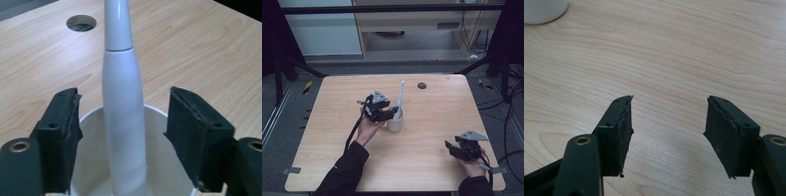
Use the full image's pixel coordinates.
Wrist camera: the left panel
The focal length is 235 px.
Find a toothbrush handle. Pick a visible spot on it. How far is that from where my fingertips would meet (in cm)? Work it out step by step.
Where the fingertips would meet: pixel (119, 109), depth ≈ 11.4 cm
Toothbrush handle: pixel (122, 126), depth ≈ 13.0 cm
Ahead = object depth - fingertip depth = 13.0 - 11.4 = 1.6 cm
Right of the fingertips ≈ 0.3 cm
Down from the fingertips ≈ 1.1 cm
Total distance = √(ahead² + right² + down²) = √(1.6² + 0.3² + 1.1²) = 2.0 cm
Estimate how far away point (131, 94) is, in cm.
12.5
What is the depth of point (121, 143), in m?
0.13
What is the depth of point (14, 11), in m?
1.49
